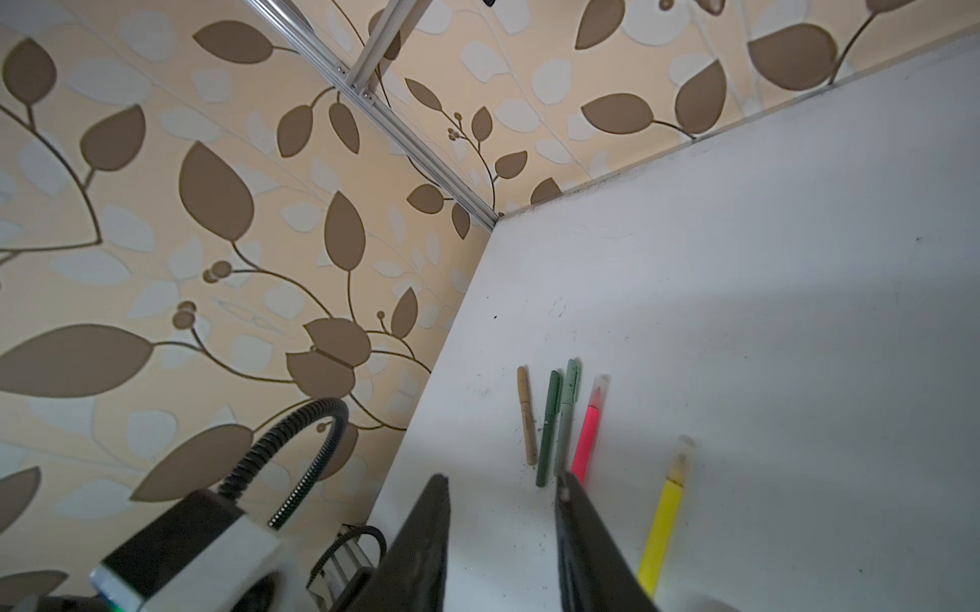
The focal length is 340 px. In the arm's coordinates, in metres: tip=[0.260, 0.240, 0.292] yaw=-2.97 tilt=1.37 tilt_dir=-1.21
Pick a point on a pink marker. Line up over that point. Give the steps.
Pink marker: pixel (590, 428)
Where the gripper would land: (778, 610)
Gap right in the image ~ -0.105 m
Gap up in the image ~ 0.160 m
Image right, in the arm's axes = (cos(yaw), sin(yaw)) = (cos(-2.97), sin(-2.97)) = (-0.985, -0.171)
Image up, in the arm's axes = (-sin(yaw), cos(yaw)) = (0.171, -0.985)
Move = gap right * image right + gap up * image up = -0.105 * (-0.985, -0.171) + 0.160 * (0.171, -0.985) = (0.131, -0.140) m
New position = tip + move = (0.260, 0.240) + (0.131, -0.140) = (0.391, 0.100) m
Distance to move = sqrt(0.131**2 + (-0.140)**2) = 0.192 m
Lined up to begin with (within 0.02 m)? 0.192 >= 0.02, so no
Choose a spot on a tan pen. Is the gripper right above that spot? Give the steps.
Tan pen: pixel (522, 371)
Where the gripper would land: (778, 610)
Gap right in the image ~ -0.199 m
Gap up in the image ~ 0.282 m
Image right, in the arm's axes = (cos(yaw), sin(yaw)) = (cos(-2.97), sin(-2.97)) = (-0.985, -0.171)
Image up, in the arm's axes = (-sin(yaw), cos(yaw)) = (0.171, -0.985)
Move = gap right * image right + gap up * image up = -0.199 * (-0.985, -0.171) + 0.282 * (0.171, -0.985) = (0.244, -0.244) m
New position = tip + move = (0.260, 0.240) + (0.244, -0.244) = (0.504, -0.004) m
Distance to move = sqrt(0.244**2 + (-0.244)**2) = 0.345 m
Lined up (within 0.02 m)? 0.345 >= 0.02, so no
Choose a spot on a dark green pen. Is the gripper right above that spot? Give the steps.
Dark green pen: pixel (556, 377)
Where the gripper would land: (778, 610)
Gap right in the image ~ -0.138 m
Gap up in the image ~ 0.241 m
Image right, in the arm's axes = (cos(yaw), sin(yaw)) = (cos(-2.97), sin(-2.97)) = (-0.985, -0.171)
Image up, in the arm's axes = (-sin(yaw), cos(yaw)) = (0.171, -0.985)
Move = gap right * image right + gap up * image up = -0.138 * (-0.985, -0.171) + 0.241 * (0.171, -0.985) = (0.177, -0.214) m
New position = tip + move = (0.260, 0.240) + (0.177, -0.214) = (0.437, 0.026) m
Distance to move = sqrt(0.177**2 + (-0.214)**2) = 0.278 m
Lined up (within 0.02 m)? 0.278 >= 0.02, so no
